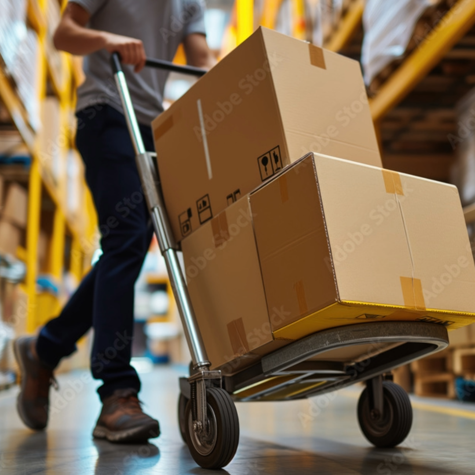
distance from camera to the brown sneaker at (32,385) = 2.73 meters
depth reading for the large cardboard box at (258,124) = 2.05 meters
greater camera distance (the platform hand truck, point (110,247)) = Point (110,247)
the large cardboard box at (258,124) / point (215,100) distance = 0.15 meters
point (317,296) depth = 1.83 meters
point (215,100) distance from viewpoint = 2.14 meters
